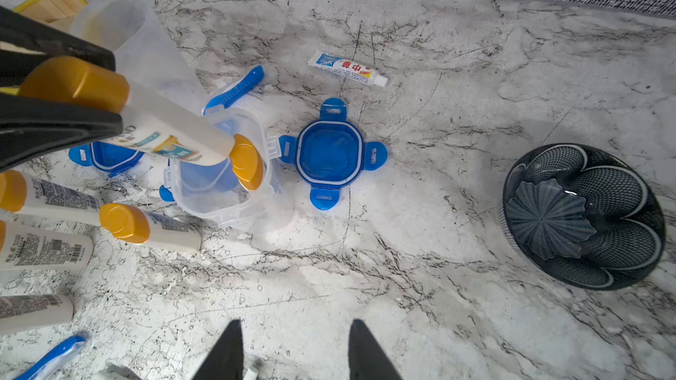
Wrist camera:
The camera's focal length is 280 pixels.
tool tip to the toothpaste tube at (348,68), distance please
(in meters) The distance separating the toothpaste tube at (348,68) from the fingertips is 0.337m.
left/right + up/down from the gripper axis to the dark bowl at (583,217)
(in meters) Aligning the claw with the dark bowl at (583,217) in the gripper's own frame takes 0.275m to the right and 0.066m down.
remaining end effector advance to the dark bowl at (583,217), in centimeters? To be level with the dark bowl at (583,217), the gripper must still advance 16.6cm.
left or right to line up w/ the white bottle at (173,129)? Aligning the TCP with the white bottle at (173,129) requires a shift to the left.
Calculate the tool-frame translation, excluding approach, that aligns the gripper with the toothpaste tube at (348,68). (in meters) To center the toothpaste tube at (348,68) on the tool axis, the gripper moves 0.064m to the right and 0.042m up.
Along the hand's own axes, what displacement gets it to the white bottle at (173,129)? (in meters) Measured from the fingertips in the tool frame, the white bottle at (173,129) lies 0.064m to the left, 0.044m up and 0.076m forward.
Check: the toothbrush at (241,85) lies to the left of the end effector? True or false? True.
